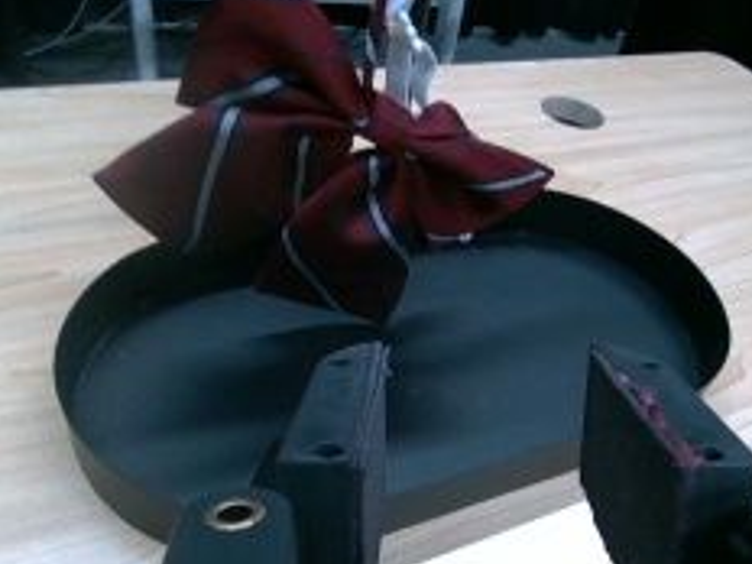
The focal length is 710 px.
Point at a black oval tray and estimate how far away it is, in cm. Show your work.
Pixel: (186, 354)
Edges: (67, 416), (728, 325)
Size in the image = √((728 - 67)² + (416 - 325)²) = 667 px
Actual size ≈ 29.5 cm
Distance = focal length × actual size / size in the image = 710 × 29.5 / 667 = 31.4 cm
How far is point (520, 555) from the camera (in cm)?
26.2
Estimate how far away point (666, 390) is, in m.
0.091
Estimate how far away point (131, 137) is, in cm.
40.7
